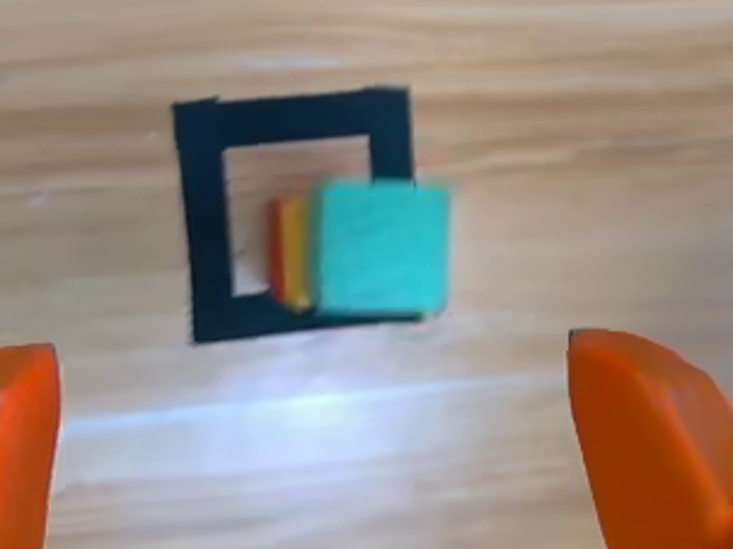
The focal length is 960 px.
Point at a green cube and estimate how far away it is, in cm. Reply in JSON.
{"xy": [381, 228], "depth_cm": 29.4}
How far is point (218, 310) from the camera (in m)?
0.41
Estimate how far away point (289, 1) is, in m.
0.40
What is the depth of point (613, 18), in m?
0.42
